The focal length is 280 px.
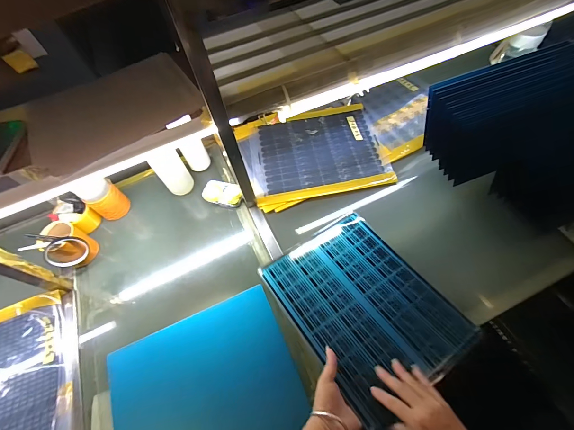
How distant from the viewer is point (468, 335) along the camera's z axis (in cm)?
52.1

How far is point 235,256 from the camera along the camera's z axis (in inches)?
26.95

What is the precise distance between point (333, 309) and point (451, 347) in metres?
0.220

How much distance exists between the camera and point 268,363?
1.933 feet

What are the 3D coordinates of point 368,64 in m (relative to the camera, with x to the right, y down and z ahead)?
(0.161, -0.297, 0.552)

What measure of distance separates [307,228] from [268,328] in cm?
44.0

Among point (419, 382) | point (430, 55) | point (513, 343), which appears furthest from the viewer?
point (513, 343)

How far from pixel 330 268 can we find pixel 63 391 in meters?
0.586

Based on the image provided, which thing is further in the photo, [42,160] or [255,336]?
[255,336]

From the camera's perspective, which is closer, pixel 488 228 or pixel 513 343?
pixel 488 228

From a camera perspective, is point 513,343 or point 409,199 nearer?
point 409,199

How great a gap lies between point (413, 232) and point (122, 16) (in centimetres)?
154.9

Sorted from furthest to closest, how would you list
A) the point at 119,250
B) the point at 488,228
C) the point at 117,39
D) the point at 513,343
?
the point at 117,39
the point at 513,343
the point at 119,250
the point at 488,228

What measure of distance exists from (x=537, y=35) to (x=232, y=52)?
0.797m

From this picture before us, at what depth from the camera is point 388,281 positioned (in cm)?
61.2

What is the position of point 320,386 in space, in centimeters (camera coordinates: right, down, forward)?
(5.6, 28.2, 46.1)

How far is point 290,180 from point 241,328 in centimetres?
40.0

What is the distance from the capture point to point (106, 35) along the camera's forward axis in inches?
48.63

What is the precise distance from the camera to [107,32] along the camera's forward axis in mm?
1236

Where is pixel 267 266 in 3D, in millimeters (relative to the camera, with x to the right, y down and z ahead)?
(-44, 119, 641)

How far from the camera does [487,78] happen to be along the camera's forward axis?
62.2 centimetres

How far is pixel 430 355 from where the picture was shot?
51.1 cm

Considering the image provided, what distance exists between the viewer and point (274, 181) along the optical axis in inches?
30.90
